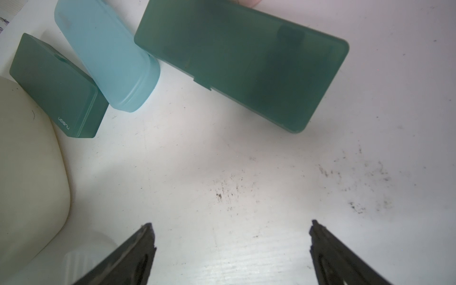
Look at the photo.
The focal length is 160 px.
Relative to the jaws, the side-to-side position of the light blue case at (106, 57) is 0.152 meters to the left.
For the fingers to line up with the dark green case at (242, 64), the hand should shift 0.010 meters to the right.
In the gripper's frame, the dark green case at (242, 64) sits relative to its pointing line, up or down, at 0.082 meters up.
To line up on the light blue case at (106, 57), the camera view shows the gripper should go up.
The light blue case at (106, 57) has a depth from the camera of 0.196 meters.
